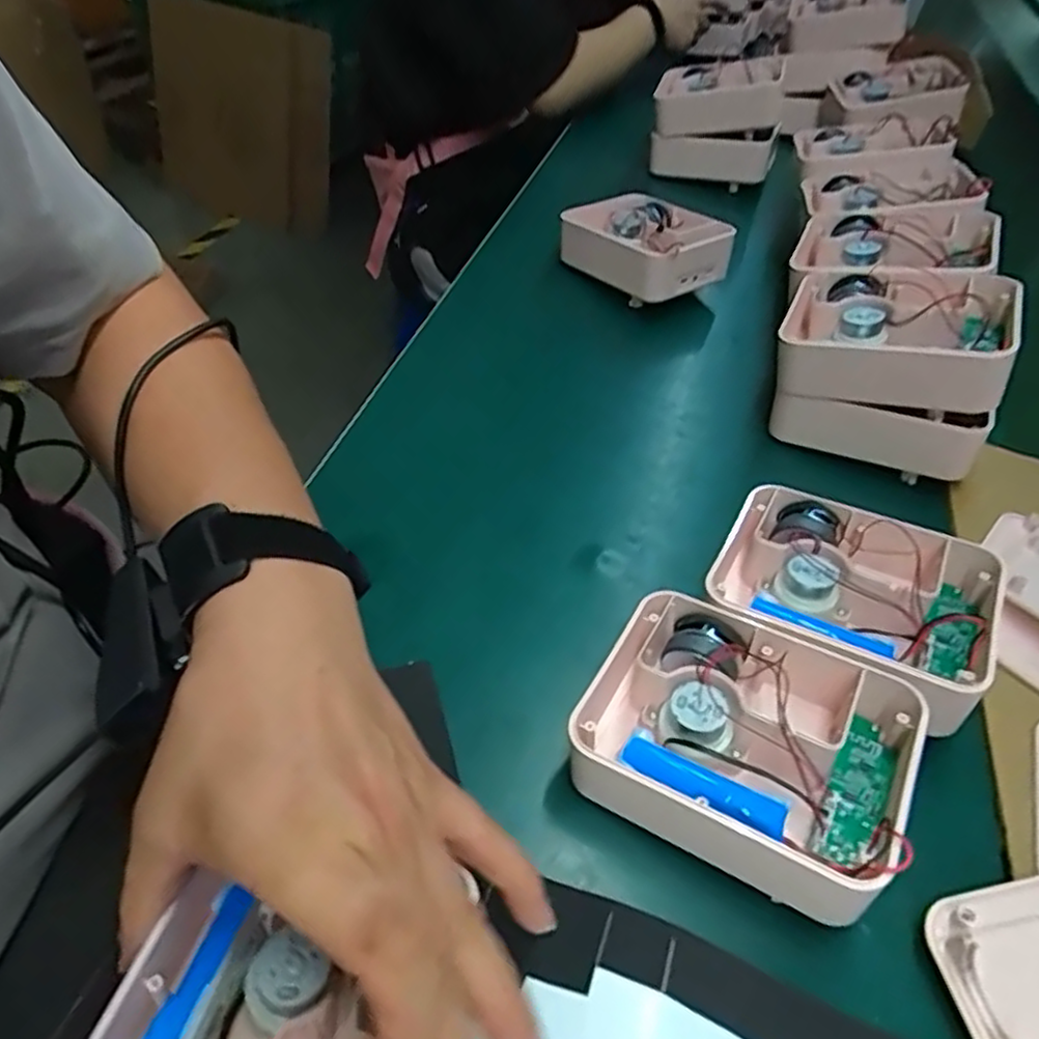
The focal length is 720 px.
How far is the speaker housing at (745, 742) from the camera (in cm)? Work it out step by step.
Edges: (586, 688), (911, 850)
Real span ≈ 15.6 cm
Apparent span = sqrt((911 - 586)^2 + (850 - 688)^2) = 363 px
Depth = focal length * real span / apparent span = 720 * 15.6 / 363 = 30.9 cm
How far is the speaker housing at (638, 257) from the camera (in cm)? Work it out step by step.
Edges: (560, 218), (726, 275)
Real span ≈ 15.0 cm
Apparent span = sqrt((726 - 560)^2 + (275 - 218)^2) = 176 px
Depth = focal length * real span / apparent span = 720 * 15.0 / 176 = 61.4 cm
